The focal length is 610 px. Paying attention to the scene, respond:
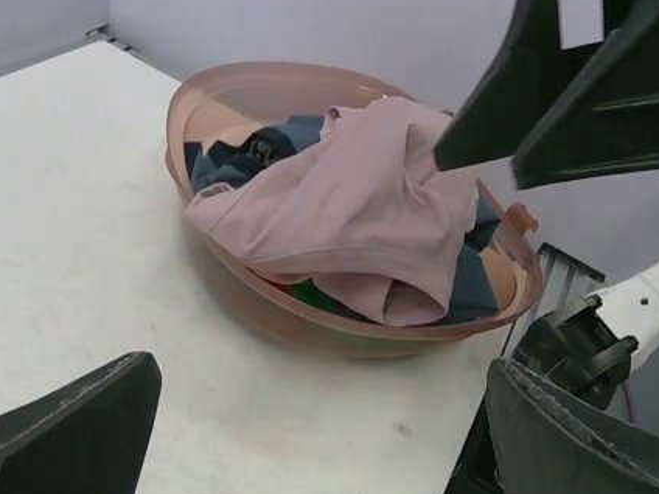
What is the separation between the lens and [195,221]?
1.615 ft

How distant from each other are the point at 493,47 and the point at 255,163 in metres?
0.330

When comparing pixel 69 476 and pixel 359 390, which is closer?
pixel 69 476

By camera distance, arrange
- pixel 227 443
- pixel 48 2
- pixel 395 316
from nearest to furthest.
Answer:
1. pixel 227 443
2. pixel 395 316
3. pixel 48 2

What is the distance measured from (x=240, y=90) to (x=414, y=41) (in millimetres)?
221

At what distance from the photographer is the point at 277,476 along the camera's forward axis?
48.9 cm

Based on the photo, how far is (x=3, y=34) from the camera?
81.3 cm

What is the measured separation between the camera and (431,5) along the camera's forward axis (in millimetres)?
739

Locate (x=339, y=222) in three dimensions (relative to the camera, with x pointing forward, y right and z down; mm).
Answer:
(495, 8, -19)

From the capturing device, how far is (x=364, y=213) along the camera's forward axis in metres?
0.505

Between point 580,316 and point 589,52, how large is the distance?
0.256 m

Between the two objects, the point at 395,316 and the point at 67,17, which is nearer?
the point at 395,316

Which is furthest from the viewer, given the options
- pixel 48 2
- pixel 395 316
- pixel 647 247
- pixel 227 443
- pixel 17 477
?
pixel 48 2

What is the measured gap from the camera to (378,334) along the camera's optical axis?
0.499 metres

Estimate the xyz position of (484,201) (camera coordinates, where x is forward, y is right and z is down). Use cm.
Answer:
(65.2, 16.4, -4.8)

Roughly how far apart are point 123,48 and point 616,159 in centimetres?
87.2

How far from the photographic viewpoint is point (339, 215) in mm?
496

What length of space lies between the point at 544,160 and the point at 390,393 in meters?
0.394

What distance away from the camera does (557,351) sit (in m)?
0.496

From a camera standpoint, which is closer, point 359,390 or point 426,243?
point 426,243

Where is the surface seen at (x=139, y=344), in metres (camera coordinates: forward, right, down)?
(0.551, -0.172, 0.088)

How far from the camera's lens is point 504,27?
71.3cm

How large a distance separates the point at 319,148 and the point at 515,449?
0.430m
